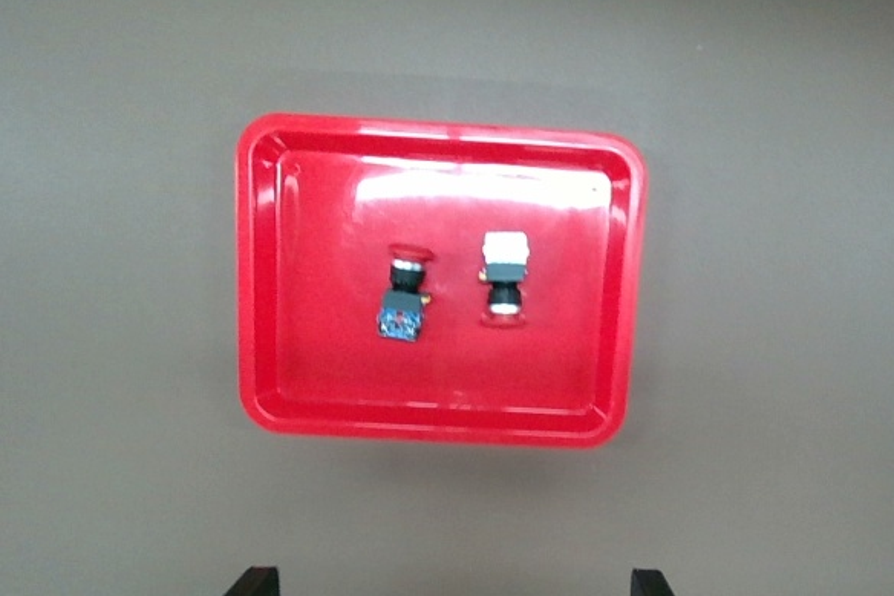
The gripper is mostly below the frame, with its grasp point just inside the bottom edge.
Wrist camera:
Guess how far the red tray at (334, 190) is from the lens.
a: 243 millimeters
b: 503 millimeters
b
Up or down in my own frame, to aim at the red tray at (334, 190)?
a: up
b: down
a
The red tray at (334, 190): left or right of the hand?
a: right
b: left
b
